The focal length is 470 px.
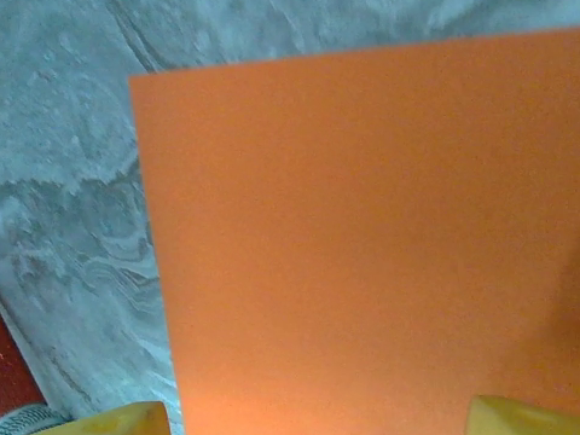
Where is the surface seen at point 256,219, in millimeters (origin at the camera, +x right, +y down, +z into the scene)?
(-9, 1, 134)

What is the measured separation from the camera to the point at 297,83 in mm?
112

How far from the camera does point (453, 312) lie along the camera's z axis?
0.096 m

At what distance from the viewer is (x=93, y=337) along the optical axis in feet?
0.829

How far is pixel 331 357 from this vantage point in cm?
12.4

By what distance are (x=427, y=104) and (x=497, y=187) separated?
0.021 meters

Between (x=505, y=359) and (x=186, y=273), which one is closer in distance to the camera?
(x=505, y=359)

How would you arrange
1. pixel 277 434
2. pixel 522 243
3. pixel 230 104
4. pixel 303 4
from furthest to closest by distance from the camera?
pixel 277 434
pixel 230 104
pixel 303 4
pixel 522 243

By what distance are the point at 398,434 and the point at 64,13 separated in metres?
0.189

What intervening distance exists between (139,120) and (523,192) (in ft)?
0.425

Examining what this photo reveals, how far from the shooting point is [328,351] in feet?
0.411

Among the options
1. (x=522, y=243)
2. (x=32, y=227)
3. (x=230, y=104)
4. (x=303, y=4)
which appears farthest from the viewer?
(x=32, y=227)

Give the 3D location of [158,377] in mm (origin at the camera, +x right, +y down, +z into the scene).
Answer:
(-58, 71, 207)

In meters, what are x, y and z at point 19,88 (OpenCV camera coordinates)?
(-0.132, -0.063, 0.239)

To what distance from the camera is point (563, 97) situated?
73mm

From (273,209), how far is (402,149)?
44mm

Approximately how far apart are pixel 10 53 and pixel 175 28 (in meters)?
0.142

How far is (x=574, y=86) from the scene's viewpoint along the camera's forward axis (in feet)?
0.236

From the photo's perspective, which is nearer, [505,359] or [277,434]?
[505,359]

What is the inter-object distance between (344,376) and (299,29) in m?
0.087

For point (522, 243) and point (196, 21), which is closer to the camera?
point (522, 243)

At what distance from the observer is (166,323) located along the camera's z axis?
0.190 metres

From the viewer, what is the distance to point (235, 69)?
12.7 centimetres
